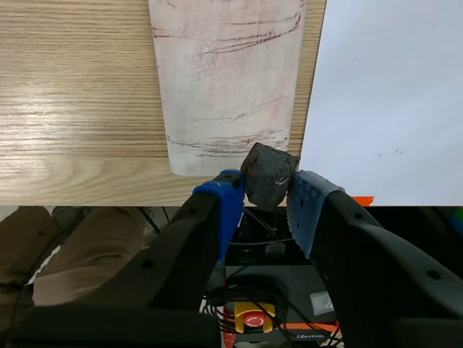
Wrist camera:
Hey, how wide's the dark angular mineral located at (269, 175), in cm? 2.3 centimeters
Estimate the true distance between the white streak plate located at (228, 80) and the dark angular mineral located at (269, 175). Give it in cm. 4.5 centimeters
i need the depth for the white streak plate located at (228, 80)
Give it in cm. 12.5 centimeters
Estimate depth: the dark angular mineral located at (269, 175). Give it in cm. 12.4 centimeters
